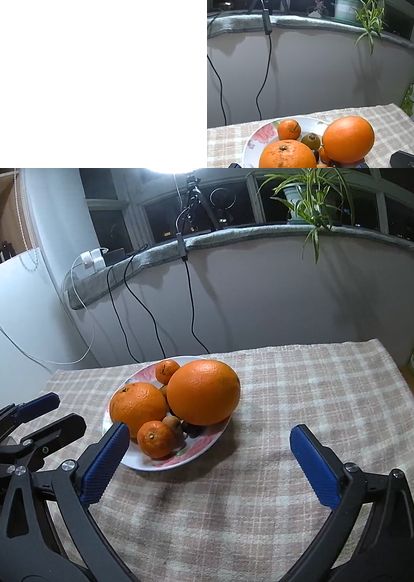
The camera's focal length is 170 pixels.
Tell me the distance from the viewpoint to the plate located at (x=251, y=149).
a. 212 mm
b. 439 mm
a. 212 mm
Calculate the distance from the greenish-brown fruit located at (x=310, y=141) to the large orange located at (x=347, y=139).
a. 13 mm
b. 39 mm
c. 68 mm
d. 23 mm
c. 68 mm
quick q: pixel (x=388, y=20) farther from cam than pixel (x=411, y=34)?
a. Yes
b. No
b. No
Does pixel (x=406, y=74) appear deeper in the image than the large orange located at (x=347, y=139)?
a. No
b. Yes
b. Yes
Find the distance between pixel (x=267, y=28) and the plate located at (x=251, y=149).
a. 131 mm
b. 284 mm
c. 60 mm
b. 284 mm
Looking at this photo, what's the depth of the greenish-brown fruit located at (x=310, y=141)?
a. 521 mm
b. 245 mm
b. 245 mm
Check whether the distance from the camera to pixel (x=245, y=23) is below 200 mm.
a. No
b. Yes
a. No
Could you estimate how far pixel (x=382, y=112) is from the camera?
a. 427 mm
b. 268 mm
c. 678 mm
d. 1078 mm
a. 427 mm
